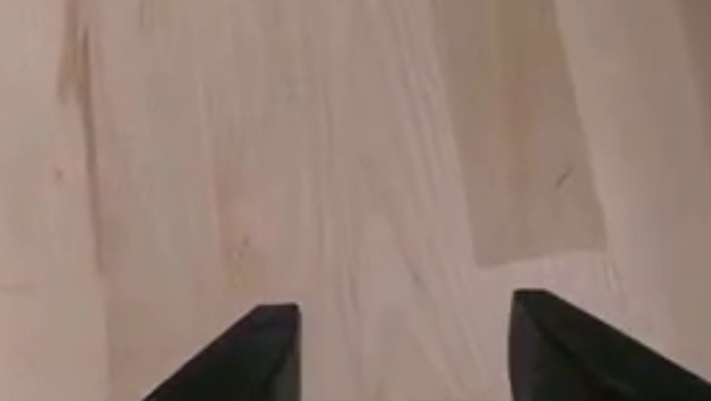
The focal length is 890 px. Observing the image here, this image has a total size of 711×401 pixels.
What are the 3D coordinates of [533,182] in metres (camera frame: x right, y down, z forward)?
(0.066, -0.007, 0.338)

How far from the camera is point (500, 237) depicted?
33.3 centimetres

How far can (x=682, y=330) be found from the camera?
1.057 feet

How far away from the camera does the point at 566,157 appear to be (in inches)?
13.37

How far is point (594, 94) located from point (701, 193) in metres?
0.05

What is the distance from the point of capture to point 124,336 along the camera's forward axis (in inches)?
13.01

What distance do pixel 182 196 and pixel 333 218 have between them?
0.06 meters

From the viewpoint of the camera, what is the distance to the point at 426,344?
325 mm

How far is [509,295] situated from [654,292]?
52 mm

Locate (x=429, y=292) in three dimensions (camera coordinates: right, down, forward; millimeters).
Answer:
(27, 34, 330)

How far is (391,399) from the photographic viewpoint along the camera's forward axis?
12.63 inches

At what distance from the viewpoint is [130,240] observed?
33.9 cm

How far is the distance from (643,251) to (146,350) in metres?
0.19

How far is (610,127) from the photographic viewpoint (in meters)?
0.34

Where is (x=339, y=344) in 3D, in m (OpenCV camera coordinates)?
(-0.006, 0.052, 0.326)

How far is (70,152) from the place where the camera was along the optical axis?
0.35 metres

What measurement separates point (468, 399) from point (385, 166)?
0.09 metres

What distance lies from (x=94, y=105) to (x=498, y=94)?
16.0 cm
